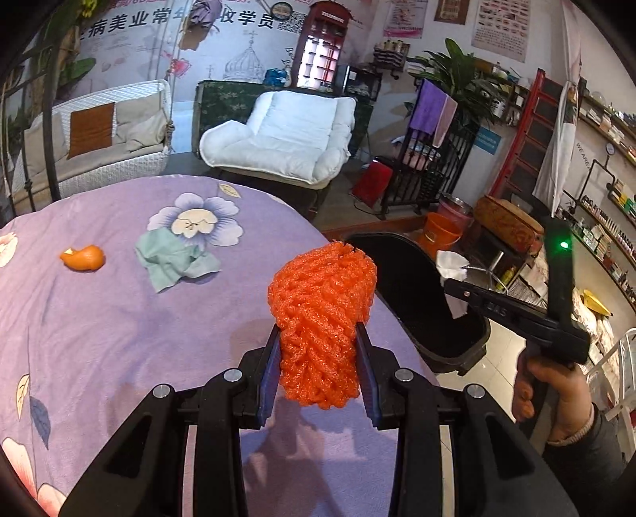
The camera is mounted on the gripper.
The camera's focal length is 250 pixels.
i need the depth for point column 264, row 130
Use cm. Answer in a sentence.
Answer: The distance from the camera to point column 264, row 130 is 154.5cm.
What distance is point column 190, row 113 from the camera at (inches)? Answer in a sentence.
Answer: Point column 190, row 113 lies at roughly 70.6in from the camera.
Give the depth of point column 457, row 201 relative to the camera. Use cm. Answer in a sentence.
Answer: Looking through the camera, point column 457, row 201 is about 178.5cm away.
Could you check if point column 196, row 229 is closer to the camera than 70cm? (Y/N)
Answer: Y
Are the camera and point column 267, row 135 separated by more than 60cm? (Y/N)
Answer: Y
